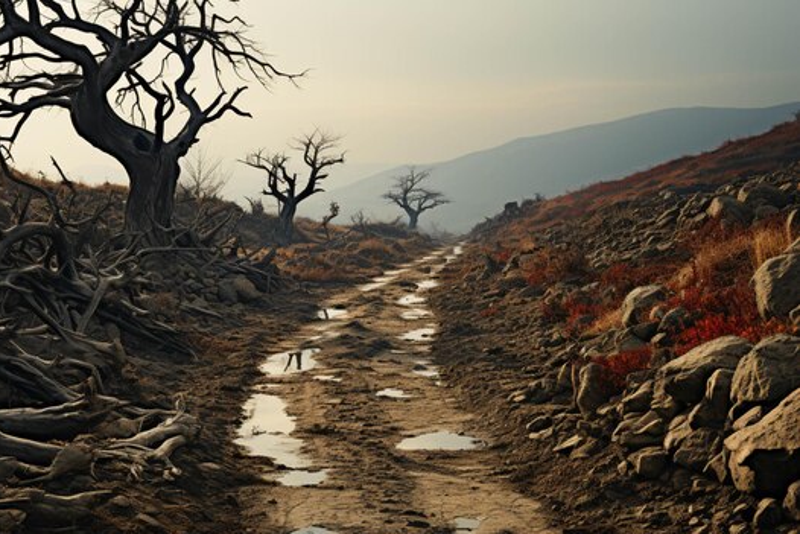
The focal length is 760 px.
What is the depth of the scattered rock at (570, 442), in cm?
804.7
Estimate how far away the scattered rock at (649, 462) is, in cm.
687.9
